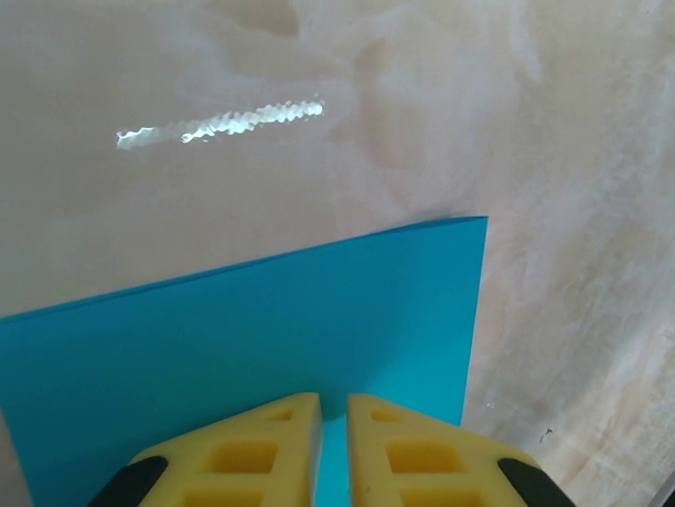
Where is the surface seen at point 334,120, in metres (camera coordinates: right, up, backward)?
(0.000, 0.023, -0.075)

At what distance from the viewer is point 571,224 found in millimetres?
138

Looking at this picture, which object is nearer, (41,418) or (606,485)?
(41,418)

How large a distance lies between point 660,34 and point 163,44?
153 millimetres

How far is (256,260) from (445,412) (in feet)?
0.263

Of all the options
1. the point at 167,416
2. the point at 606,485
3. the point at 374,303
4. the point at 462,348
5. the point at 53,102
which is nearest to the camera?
the point at 53,102

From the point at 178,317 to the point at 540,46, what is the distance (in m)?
0.101

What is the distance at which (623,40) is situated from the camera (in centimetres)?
12.4

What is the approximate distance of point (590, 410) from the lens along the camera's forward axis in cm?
20.3

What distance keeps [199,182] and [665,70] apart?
0.532 feet

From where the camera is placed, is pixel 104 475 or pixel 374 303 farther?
pixel 374 303

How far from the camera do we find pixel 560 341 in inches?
6.30

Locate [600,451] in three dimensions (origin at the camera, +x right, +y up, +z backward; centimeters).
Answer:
(14.1, -10.6, -23.2)

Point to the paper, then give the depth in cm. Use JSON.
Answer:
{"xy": [257, 328], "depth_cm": 7.7}

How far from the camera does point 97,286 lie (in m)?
0.059

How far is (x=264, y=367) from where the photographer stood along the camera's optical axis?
0.080 metres

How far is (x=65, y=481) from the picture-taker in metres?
0.065

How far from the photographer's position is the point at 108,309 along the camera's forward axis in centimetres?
6.1
